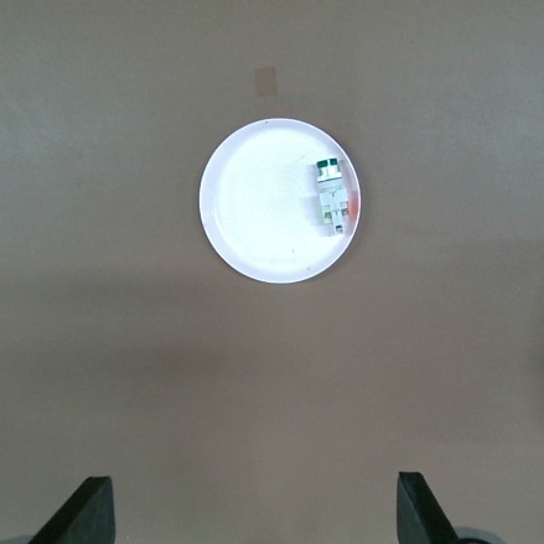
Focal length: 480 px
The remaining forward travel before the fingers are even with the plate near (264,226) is 42.0 centimeters.
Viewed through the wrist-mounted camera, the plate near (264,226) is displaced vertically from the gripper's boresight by 11.7 centimeters up.
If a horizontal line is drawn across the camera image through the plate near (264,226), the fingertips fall below it.
